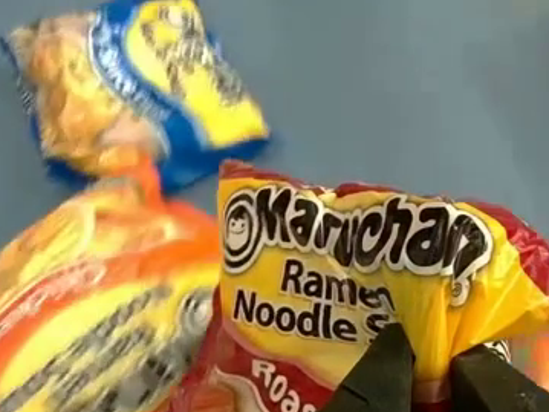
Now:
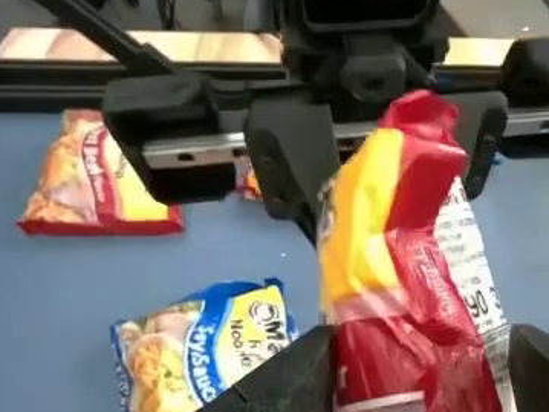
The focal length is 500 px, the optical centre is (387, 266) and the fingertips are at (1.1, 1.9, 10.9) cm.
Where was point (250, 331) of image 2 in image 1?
[163, 32]
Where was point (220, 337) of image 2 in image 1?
[129, 36]
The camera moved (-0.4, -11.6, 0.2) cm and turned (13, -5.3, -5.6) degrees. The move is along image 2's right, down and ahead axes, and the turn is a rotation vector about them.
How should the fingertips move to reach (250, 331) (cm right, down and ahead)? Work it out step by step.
In image 1: (163, 32)
Lens distortion: small
Corrected for the turn = (163, 32) rotated by (-13, 5.3, 5.6) degrees = (247, 148)
Parallax in y = 148 - 331 = -183 px
Pixels from centre = 148 - 266 = -118 px
Depth = (focal length * move down - pixels from centre * move ahead) / parallax = (500 * (-11.6) - (-118) * 0.2) / (-183) = (-5800 - (-23.6)) / (-183) = -5776.4 / (-183) = 31.6 cm
Right of the camera = (x - centre x) * depth / focal length = (250 - 387) * 31.6 / 500 = -8.7 cm
Down from the camera = (y - centre y) * depth / focal length = (331 - 266) * 31.6 / 500 = 4.1 cm
Offset = (right, down, depth) - fingertips = (-8.7, 4.1, 31.6) - (1.1, 1.9, 10.9) = (-9.8, 2.2, 20.7) cm
Would closing now pinch that exact spot? no
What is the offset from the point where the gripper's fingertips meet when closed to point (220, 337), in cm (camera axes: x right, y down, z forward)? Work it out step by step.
In image 1: (129, 36)
Lens distortion: small
Corrected for the turn = (129, 36) rotated by (-13, 5.3, 5.6) degrees = (217, 150)
Parallax in y = 150 - 337 = -187 px
Pixels from centre = 150 - 266 = -116 px
Depth = (focal length * move down - pixels from centre * move ahead) / parallax = (500 * (-11.6) - (-116) * 0.2) / (-187) = (-5800 - (-23.2)) / (-187) = -5776.8 / (-187) = 30.9 cm
Right of the camera = (x - centre x) * depth / focal length = (220 - 387) * 30.9 / 500 = -10.3 cm
Down from the camera = (y - centre y) * depth / focal length = (337 - 266) * 30.9 / 500 = 4.4 cm
Offset = (right, down, depth) - fingertips = (-10.3, 4.4, 30.9) - (1.1, 1.9, 10.9) = (-11.4, 2.5, 20.0) cm
Would closing now pinch that exact spot? no
